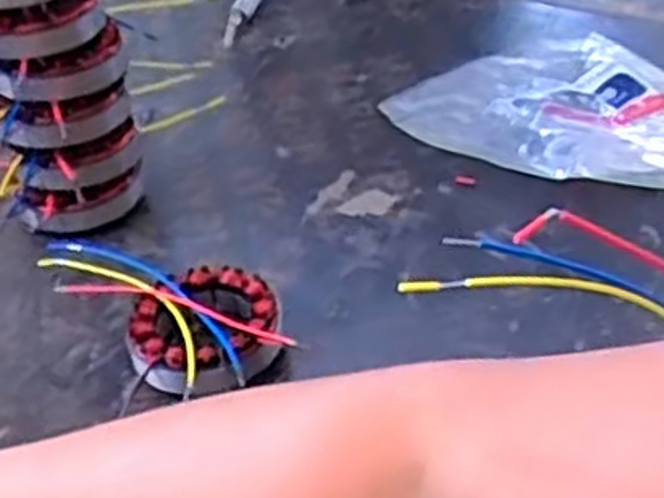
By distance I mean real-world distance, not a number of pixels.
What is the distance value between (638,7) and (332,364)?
0.480 metres

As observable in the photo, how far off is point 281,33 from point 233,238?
29.3 cm

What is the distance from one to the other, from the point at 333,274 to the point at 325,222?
57 mm

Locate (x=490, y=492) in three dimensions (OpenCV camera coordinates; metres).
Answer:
(0.046, 0.071, 0.287)

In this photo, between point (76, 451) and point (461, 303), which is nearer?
point (76, 451)

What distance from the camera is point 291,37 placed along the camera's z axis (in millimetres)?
905

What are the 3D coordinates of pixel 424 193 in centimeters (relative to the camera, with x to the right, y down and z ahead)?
(6.5, -3.9, 70.7)

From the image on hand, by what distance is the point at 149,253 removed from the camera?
0.682m

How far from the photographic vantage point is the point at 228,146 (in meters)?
0.779

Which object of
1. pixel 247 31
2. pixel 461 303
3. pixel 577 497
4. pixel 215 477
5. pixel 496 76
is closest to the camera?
pixel 577 497

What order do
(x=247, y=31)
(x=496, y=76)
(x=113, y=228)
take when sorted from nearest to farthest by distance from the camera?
(x=113, y=228) → (x=496, y=76) → (x=247, y=31)

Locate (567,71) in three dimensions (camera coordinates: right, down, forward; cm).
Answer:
(18.6, -13.9, 79.3)

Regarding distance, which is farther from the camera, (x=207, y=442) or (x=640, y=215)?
(x=640, y=215)

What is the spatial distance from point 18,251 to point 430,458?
0.475 meters

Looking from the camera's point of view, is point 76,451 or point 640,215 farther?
point 640,215

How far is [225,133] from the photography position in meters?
0.796

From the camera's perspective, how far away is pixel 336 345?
2.001ft

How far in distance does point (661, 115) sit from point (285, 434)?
49.8 cm

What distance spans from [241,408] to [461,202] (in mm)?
399

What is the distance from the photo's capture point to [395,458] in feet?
0.970

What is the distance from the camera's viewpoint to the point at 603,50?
807mm

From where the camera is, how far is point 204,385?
54.9 cm

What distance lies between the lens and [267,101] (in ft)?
2.690
